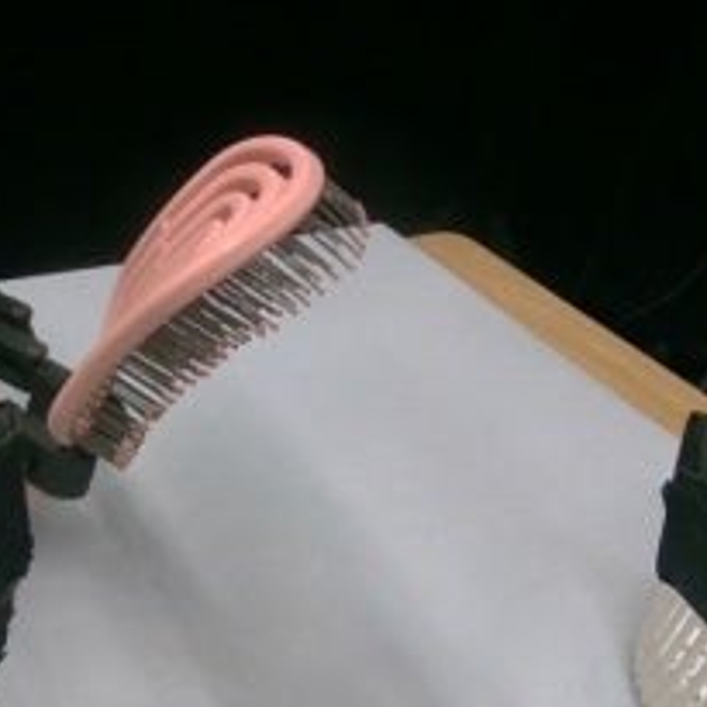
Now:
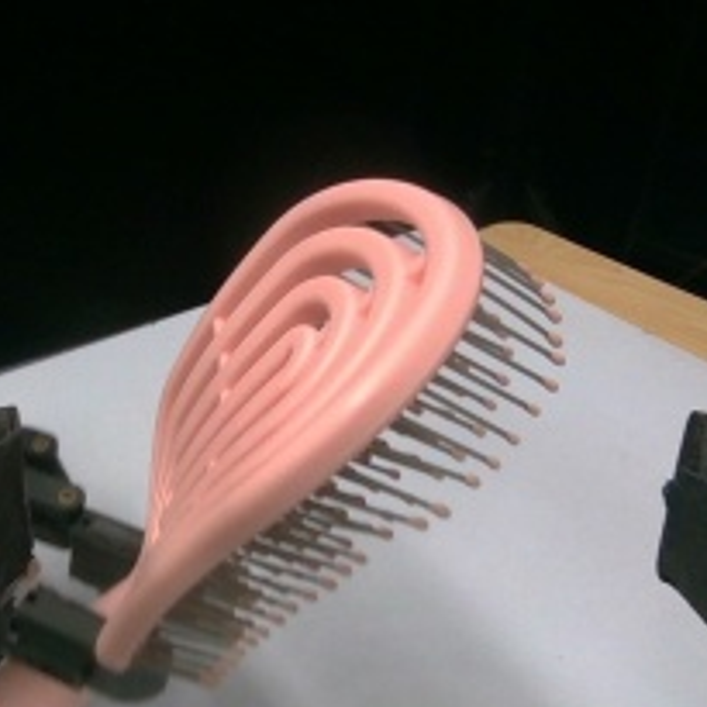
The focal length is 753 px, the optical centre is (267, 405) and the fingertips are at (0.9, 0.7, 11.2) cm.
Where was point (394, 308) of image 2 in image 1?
[263, 207]
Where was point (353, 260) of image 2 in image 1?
[255, 185]
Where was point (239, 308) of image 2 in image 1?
[180, 213]
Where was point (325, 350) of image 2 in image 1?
[223, 230]
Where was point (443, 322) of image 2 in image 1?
[284, 215]
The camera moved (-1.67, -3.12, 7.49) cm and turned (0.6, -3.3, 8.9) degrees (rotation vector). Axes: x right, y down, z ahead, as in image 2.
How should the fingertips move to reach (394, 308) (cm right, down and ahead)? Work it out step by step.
In image 1: (263, 207)
Lens distortion: small
Without the rotation = (263, 207) rotated by (-0.6, 3.3, -8.9) degrees = (276, 215)
Shift in x = 276 − 394 = -118 px
Pixels from centre = 276 − 267 = 9 px
Depth = (focal length × move right − pixels from centre × move ahead) ÷ shift = (753 × (-1.67) − 9 × 7.49) ÷ (-118) = (-1257.51 − 67.41) ÷ (-118) = -1324.92 ÷ (-118) = 11.2 cm
Right of the camera = (x − centre x) × depth ÷ focal length = (394 − 267) × 11.2 ÷ 753 = 1.9 cm
Down from the camera = (y − centre y) × depth ÷ focal length = (308 − 405) × 11.2 ÷ 753 = -1.4 cm
From the fingertips = (right, down, depth) − fingertips = (1.9, -1.4, 11.2) − (0.9, 0.7, 11.2) = (1.0, -2.1, 0.0) cm
If I closed now, would that point be between the fingertips? no
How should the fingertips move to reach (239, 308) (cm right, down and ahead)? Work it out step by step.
In image 1: (180, 213)
Lens distortion: small
Without the rotation = (180, 213) rotated by (-0.6, 3.3, -8.9) degrees = (196, 235)
Shift in y = 235 − 308 = -73 px
Pixels from centre = 235 − 405 = -170 px
Depth = (focal length × move down − pixels from centre × move ahead) ÷ shift = (753 × (-3.12) − (-170) × 7.49) ÷ (-73) = (-2349.36 − (-1273.3)) ÷ (-73) = -1076.06 ÷ (-73) = 14.7 cm
Right of the camera = (x − centre x) × depth ÷ focal length = (239 − 267) × 14.7 ÷ 753 = -0.5 cm
Down from the camera = (y − centre y) × depth ÷ focal length = (308 − 405) × 14.7 ÷ 753 = -1.9 cm
From the fingertips = (right, down, depth) − fingertips = (-0.5, -1.9, 14.7) − (0.9, 0.7, 11.2) = (-1.4, -2.6, 3.5) cm
If I closed now, would that point be between the fingertips? no
